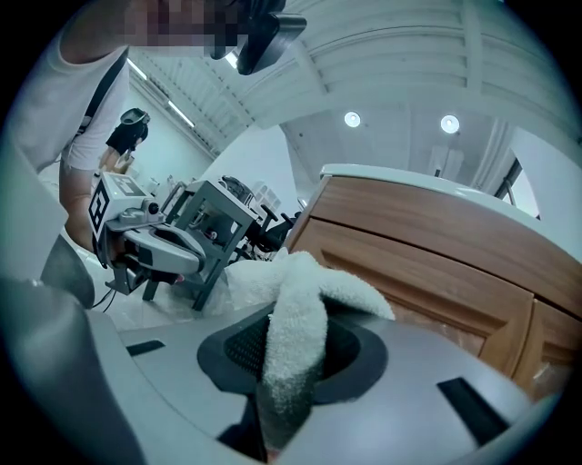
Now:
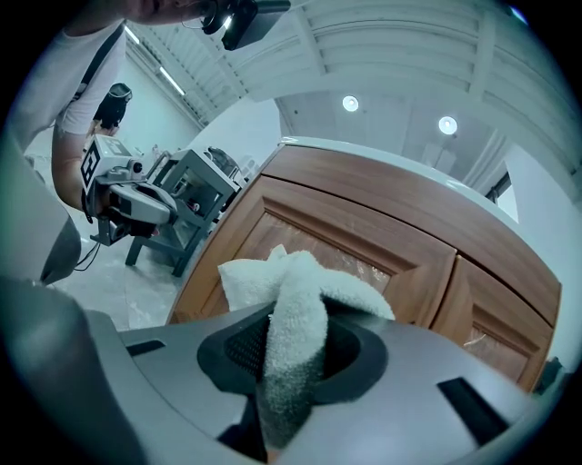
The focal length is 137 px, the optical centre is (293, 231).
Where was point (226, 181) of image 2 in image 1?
[243, 209]
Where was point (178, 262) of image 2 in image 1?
[198, 295]
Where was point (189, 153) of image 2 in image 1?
[205, 185]
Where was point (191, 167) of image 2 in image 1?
[208, 199]
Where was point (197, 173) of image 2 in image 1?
[214, 204]
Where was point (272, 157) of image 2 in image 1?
[319, 192]
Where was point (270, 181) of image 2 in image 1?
[327, 226]
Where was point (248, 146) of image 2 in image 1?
[260, 173]
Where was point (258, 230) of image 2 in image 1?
hidden
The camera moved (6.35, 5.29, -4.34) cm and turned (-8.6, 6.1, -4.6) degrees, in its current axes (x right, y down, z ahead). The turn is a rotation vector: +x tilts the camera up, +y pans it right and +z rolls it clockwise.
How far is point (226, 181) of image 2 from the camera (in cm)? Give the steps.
Match in image 1: (243, 209)
Lens distortion: too large to triangulate
Estimated depth ≈ 90.1 cm
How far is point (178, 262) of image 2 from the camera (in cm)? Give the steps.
Match in image 1: (198, 295)
Lens distortion: too large to triangulate
Estimated depth ≈ 85.5 cm
